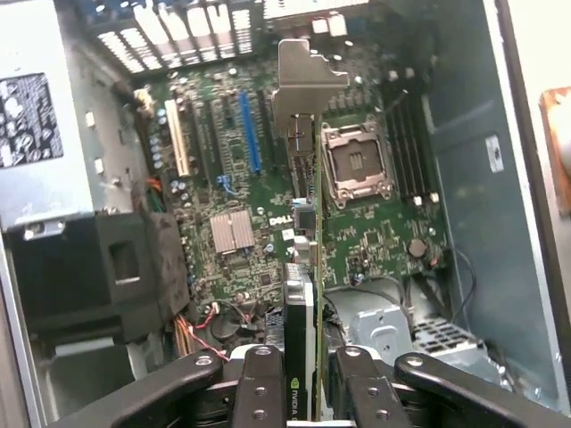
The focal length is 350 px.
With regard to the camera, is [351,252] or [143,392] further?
[351,252]

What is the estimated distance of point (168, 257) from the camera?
0.328 meters

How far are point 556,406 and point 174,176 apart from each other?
0.414 metres

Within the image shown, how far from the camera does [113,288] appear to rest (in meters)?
0.258

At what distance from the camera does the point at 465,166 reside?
0.355m

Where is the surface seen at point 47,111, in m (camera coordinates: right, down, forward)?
(-0.174, -0.079, 0.255)

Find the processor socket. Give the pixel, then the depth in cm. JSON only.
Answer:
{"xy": [356, 165], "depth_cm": 40.8}

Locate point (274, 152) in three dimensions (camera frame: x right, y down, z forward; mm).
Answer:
(-12, -75, 404)

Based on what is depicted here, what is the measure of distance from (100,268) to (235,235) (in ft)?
0.539

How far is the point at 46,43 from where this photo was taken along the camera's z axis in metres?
0.256

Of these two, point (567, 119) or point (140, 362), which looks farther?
point (567, 119)

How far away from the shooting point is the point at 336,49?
40.9 cm

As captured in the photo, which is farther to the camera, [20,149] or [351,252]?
[351,252]

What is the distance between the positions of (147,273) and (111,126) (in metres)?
0.145

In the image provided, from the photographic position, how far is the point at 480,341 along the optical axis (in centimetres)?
34.2

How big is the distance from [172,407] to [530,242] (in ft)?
0.979

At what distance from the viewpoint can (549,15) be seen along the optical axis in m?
0.432

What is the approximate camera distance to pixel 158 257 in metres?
0.302
